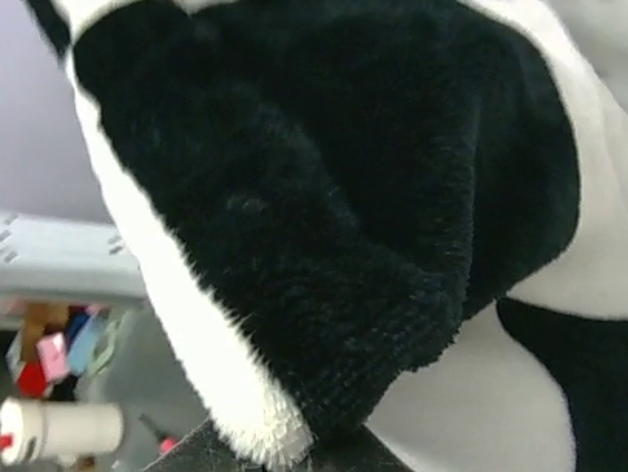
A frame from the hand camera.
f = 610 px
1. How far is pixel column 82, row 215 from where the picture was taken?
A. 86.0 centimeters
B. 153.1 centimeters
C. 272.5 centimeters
A.
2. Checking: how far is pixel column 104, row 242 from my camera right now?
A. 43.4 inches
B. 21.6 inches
B.
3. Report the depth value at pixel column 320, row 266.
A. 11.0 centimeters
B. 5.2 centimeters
A.
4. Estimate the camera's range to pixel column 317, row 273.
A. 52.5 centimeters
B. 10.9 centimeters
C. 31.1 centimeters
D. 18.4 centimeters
B.
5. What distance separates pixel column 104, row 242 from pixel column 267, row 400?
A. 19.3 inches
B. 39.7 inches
A.
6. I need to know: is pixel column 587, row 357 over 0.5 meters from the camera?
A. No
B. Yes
A.
